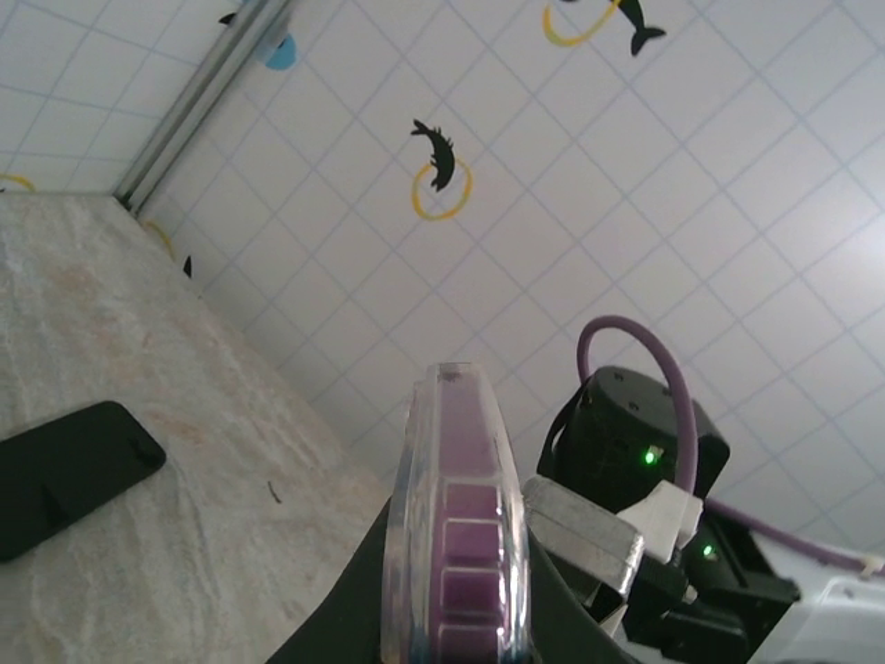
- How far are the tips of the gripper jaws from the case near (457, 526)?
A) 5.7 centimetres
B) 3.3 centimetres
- B
